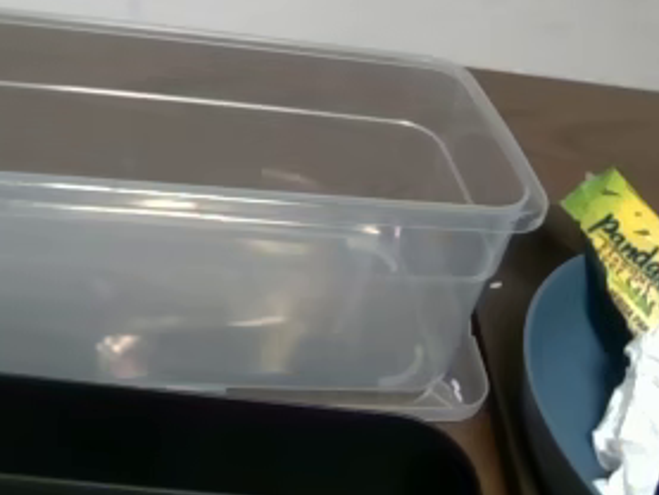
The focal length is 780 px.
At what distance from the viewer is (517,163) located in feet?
0.945

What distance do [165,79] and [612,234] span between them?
0.690 ft

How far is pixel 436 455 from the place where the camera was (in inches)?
10.29

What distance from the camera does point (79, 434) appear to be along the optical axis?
0.256 m

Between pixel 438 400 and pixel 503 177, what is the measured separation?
9.7cm

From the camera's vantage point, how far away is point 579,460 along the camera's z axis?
301mm

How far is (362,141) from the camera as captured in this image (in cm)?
36.8

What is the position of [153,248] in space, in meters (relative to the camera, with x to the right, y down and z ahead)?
(-0.058, 0.000, 0.253)

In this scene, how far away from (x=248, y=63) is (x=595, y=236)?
171 millimetres

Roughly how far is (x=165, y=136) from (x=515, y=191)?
0.169 m

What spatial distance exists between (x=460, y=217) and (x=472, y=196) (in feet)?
0.196

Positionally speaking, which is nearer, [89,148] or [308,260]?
[308,260]

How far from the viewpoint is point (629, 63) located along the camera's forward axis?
24.74 inches

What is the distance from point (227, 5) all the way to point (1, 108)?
26.9 cm

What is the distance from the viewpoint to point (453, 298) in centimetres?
28.9

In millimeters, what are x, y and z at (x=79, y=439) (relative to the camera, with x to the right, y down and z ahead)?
(-83, 64, 257)

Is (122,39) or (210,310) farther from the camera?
(122,39)

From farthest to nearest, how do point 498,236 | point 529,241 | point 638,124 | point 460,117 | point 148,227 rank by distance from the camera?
1. point 638,124
2. point 529,241
3. point 460,117
4. point 498,236
5. point 148,227

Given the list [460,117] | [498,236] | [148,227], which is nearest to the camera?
[148,227]

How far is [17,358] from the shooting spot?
27.9 centimetres

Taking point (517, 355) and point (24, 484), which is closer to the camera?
point (24, 484)

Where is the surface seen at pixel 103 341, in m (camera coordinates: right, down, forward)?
(-0.082, 0.034, 0.278)

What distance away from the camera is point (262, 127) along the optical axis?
363 mm
